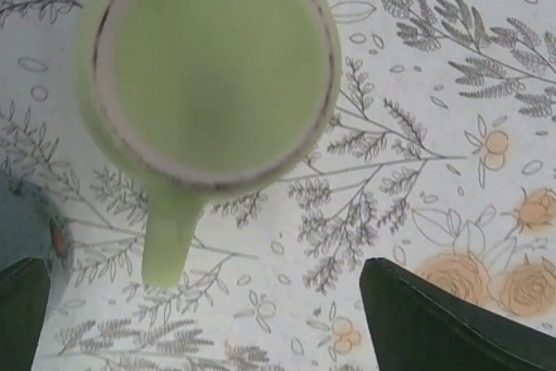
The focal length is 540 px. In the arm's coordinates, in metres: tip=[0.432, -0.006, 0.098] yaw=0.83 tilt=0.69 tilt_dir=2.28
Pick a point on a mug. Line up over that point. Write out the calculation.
Mug: pixel (207, 37)
Spot straight below the gripper: (190, 202)
Gap right in the image ~ -0.002 m
Gap up in the image ~ 0.057 m
Image right, in the arm's axes = (cos(yaw), sin(yaw)) = (cos(0.83), sin(0.83)) = (0.675, 0.738)
Image up, in the arm's axes = (-sin(yaw), cos(yaw)) = (-0.738, 0.675)
Move = gap right * image right + gap up * image up = -0.002 * (0.675, 0.738) + 0.057 * (-0.738, 0.675) = (-0.043, 0.037) m
New position = tip + move = (0.432, -0.006) + (-0.043, 0.037) = (0.389, 0.031) m
Length of the move = sqrt((-0.043)**2 + 0.037**2) = 0.057 m
Lined up already (within 0.02 m)? 0.057 >= 0.02, so no
